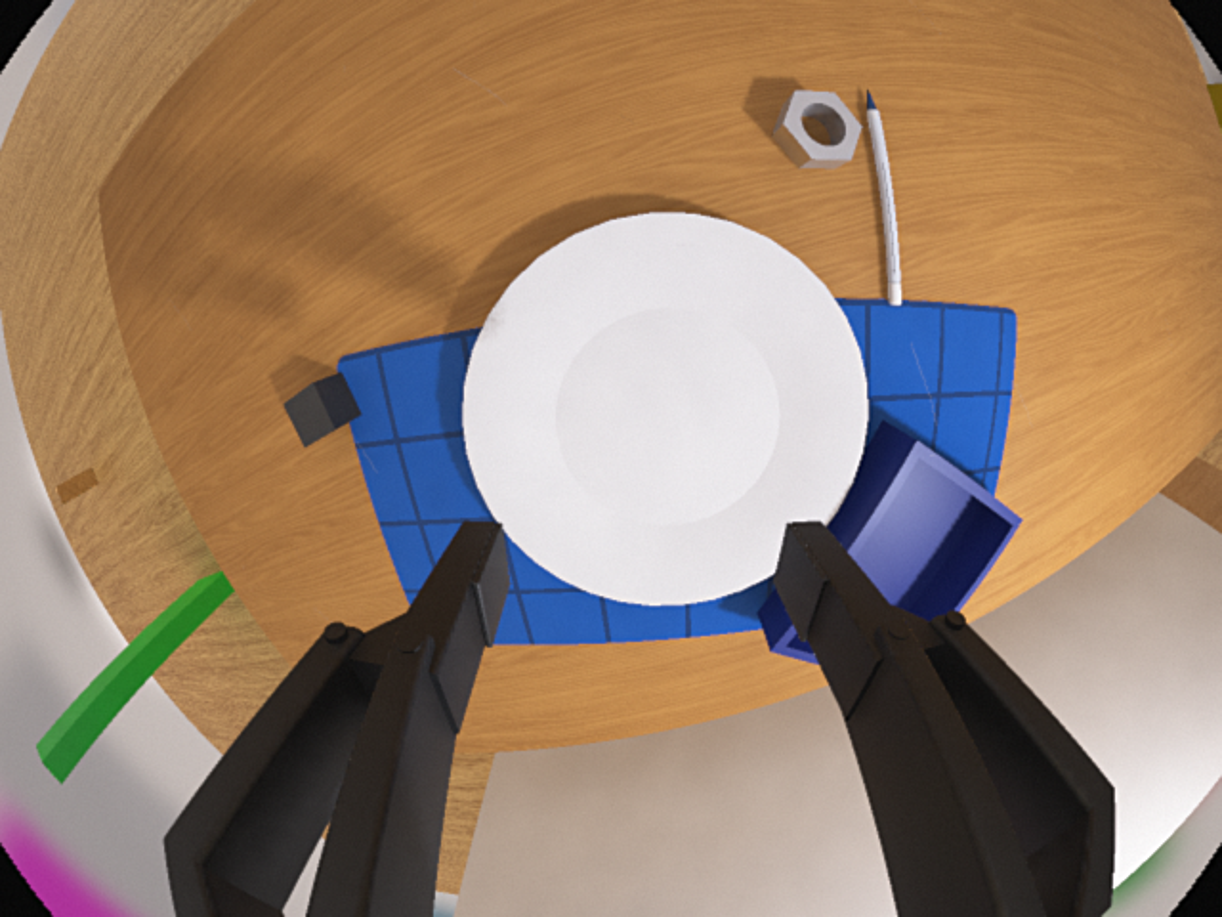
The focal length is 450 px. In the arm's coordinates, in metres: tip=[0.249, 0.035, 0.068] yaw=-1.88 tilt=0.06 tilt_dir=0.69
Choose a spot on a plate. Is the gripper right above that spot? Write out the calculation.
Plate: at (663, 407)
Going straight down, the gripper lands at: (638, 416)
Offset right in the image ~ 0.013 m
Offset up in the image ~ 0.005 m
Image right, in the arm's axes = (cos(yaw), sin(yaw)) = (cos(-1.88), sin(-1.88)) = (-0.304, -0.953)
Image up, in the arm's axes = (-sin(yaw), cos(yaw)) = (0.953, -0.304)
Move = offset right * image right + offset up * image up = 0.013 * (-0.304, -0.953) + 0.005 * (0.953, -0.304) = (0.001, -0.014) m
New position = tip + move = (0.249, 0.035) + (0.001, -0.014) = (0.250, 0.021) m
Distance to move = sqrt(0.001**2 + (-0.014)**2) = 0.014 m
Lined up (within 0.02 m)? 0.014 < 0.02, so yes
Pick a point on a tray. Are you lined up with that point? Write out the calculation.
Tray: at (913, 537)
Going straight down, the gripper lands at: (638, 416)
Offset right in the image ~ 0.192 m
Offset up in the image ~ -0.076 m
Image right, in the arm's axes = (cos(yaw), sin(yaw)) = (cos(-1.88), sin(-1.88)) = (-0.304, -0.953)
Image up, in the arm's axes = (-sin(yaw), cos(yaw)) = (0.953, -0.304)
Move = offset right * image right + offset up * image up = 0.192 * (-0.304, -0.953) + (-0.076) * (0.953, -0.304) = (-0.131, -0.160) m
New position = tip + move = (0.249, 0.035) + (-0.131, -0.160) = (0.118, -0.125) m
Distance to move = sqrt((-0.131)**2 + (-0.160)**2) = 0.207 m
Lined up (within 0.02 m)? 0.207 >= 0.02, so no
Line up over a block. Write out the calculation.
Block: at (321, 409)
Going straight down, the gripper lands at: (638, 416)
Offset right in the image ~ -0.174 m
Offset up in the image ~ 0.012 m
Image right, in the arm's axes = (cos(yaw), sin(yaw)) = (cos(-1.88), sin(-1.88)) = (-0.304, -0.953)
Image up, in the arm's axes = (-sin(yaw), cos(yaw)) = (0.953, -0.304)
Move = offset right * image right + offset up * image up = -0.174 * (-0.304, -0.953) + 0.012 * (0.953, -0.304) = (0.064, 0.162) m
New position = tip + move = (0.249, 0.035) + (0.064, 0.162) = (0.313, 0.197) m
Distance to move = sqrt(0.064**2 + 0.162**2) = 0.174 m
Lined up already (within 0.02 m)? 0.174 >= 0.02, so no
